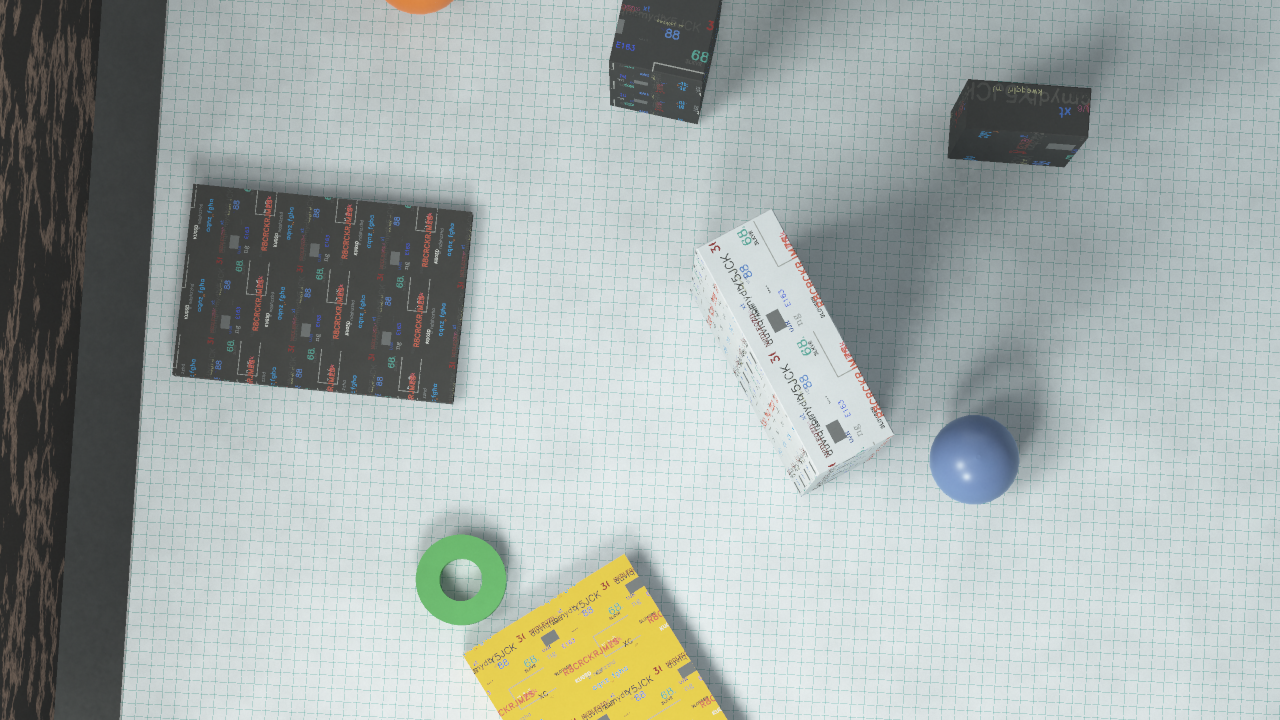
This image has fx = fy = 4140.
Prompt: the book near (323, 294) further than 6 ft from cam
Answer in JSON.
Response: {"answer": true}

Prompt: distance from camera to the surface at (237, 114)? Answer in feet. Answer in JSON.
Response: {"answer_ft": 10.3}

Prompt: Find the distance between the surface at (310, 355) and the box near (1019, 123). Answer in feet. Answer in JSON.
Response: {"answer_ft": 1.8}

Prompt: What's the range from the camera to the box near (1019, 123)? Answer in feet. Answer in JSON.
Response: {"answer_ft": 9.7}

Prompt: The book near (323, 294) to the surface at (237, 114), how far? Answer in feet. Answer in JSON.
Response: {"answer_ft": 0.5}

Prompt: What's the distance to the surface at (537, 691) from the camera position? Answer in feet. Answer in JSON.
Response: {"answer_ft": 10.1}

Prompt: How far would I have to move to get from the surface at (1016, 234) to the surface at (1142, 269) in a straight line? Answer in feet. Answer in JSON.
Response: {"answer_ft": 0.3}

Prompt: The surface at (310, 355) is how far from the camera? Answer in feet. Answer in JSON.
Response: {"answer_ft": 10.2}

